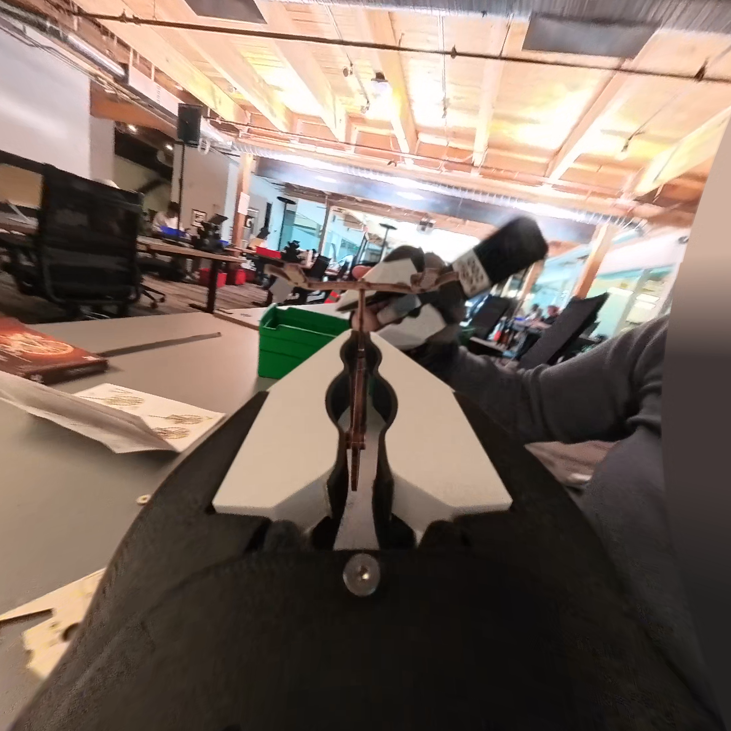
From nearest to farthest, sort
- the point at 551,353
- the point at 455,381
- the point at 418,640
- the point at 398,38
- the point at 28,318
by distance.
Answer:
the point at 418,640, the point at 455,381, the point at 551,353, the point at 28,318, the point at 398,38

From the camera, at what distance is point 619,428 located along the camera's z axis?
0.358 m

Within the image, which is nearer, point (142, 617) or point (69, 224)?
point (142, 617)

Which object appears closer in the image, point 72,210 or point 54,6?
point 72,210

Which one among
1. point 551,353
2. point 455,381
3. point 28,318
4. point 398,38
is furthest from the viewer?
point 398,38

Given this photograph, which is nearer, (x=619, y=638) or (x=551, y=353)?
(x=619, y=638)

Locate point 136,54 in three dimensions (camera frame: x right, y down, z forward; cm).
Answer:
(-357.3, -485.0, 478.5)

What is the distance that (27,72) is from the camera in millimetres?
4603

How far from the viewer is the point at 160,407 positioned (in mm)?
382

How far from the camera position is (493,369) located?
0.419 meters

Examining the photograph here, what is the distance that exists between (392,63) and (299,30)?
1277 mm

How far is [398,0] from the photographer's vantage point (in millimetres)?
1996

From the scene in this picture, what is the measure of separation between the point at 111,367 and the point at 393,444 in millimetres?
524

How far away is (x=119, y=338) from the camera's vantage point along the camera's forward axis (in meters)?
0.548

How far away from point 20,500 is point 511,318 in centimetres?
547.6

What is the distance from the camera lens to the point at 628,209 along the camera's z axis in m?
4.983

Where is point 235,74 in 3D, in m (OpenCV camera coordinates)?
(-1.926, -4.305, 4.542)

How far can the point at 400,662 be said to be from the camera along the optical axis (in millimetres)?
41

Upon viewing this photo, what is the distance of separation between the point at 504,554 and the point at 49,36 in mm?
7035

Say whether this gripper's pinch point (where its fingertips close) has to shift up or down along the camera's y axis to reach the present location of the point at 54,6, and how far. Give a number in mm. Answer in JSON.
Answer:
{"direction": "up", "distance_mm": 4250}

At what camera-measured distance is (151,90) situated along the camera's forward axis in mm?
4852

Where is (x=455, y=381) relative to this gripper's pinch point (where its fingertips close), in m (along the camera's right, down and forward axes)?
(0.119, 0.036, 0.252)

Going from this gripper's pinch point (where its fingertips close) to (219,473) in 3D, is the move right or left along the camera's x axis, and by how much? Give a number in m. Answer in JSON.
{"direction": "left", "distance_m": 0.034}

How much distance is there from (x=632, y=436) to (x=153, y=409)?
52.6cm

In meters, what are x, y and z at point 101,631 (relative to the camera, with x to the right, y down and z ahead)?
(-0.040, 0.041, 0.047)

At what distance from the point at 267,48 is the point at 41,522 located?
609.4cm

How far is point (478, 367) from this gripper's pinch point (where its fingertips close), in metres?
0.299
